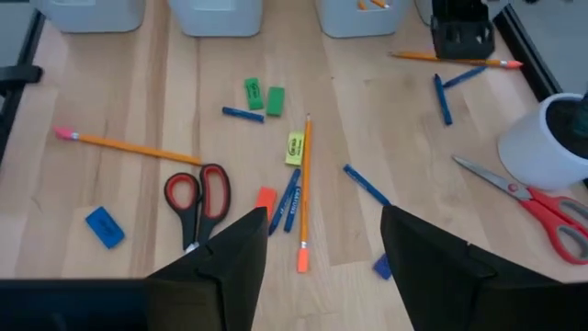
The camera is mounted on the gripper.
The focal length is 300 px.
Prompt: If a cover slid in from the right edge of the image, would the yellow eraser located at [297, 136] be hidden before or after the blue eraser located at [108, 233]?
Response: before

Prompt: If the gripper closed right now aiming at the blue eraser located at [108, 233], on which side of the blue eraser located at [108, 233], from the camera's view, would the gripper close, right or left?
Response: right

